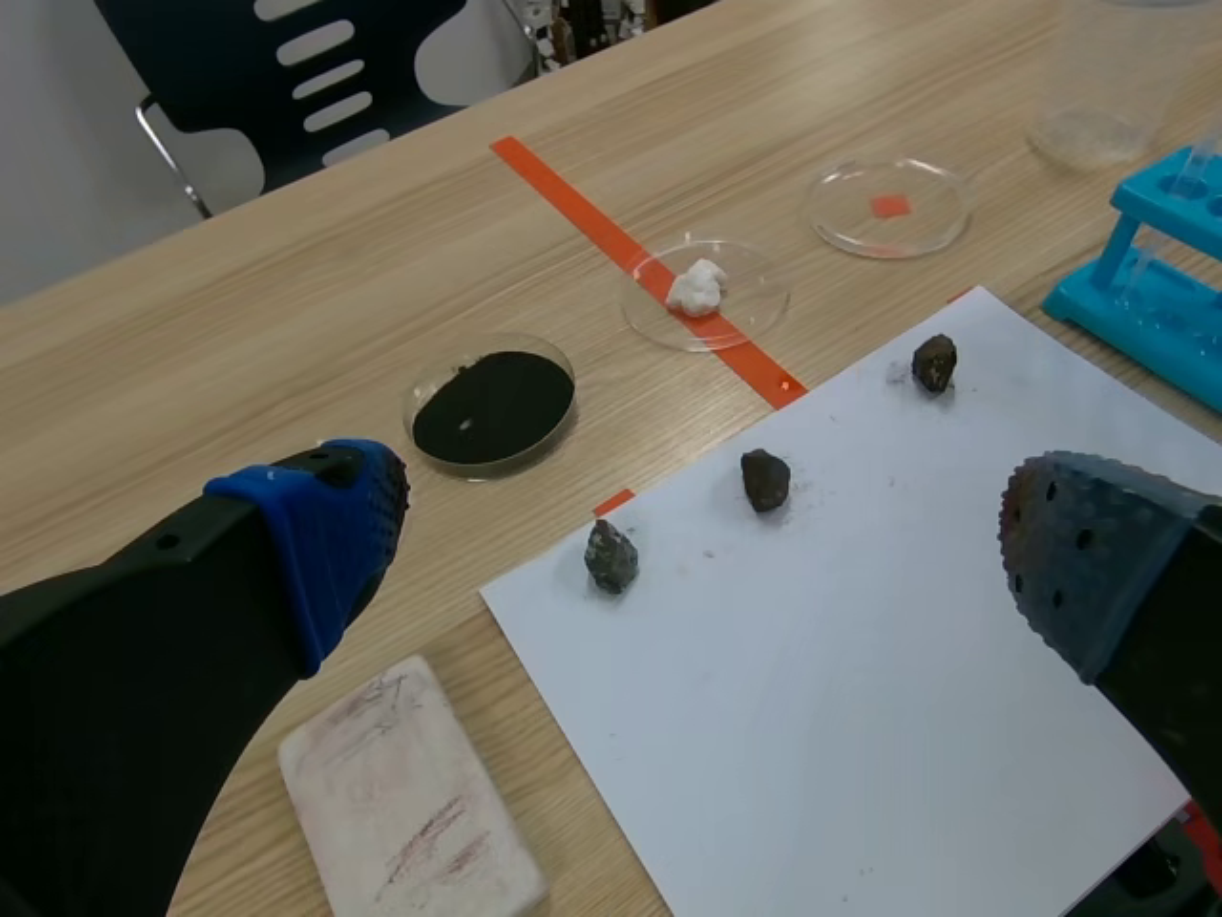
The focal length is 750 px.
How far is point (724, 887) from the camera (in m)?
0.24
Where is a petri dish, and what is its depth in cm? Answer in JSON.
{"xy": [881, 209], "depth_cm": 44.3}
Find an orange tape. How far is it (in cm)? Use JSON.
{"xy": [749, 362], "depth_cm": 38.2}
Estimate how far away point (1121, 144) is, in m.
0.43
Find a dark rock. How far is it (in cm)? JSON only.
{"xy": [766, 476], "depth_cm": 31.8}
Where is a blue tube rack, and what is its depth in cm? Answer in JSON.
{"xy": [1165, 323], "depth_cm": 34.3}
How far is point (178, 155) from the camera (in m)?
1.01
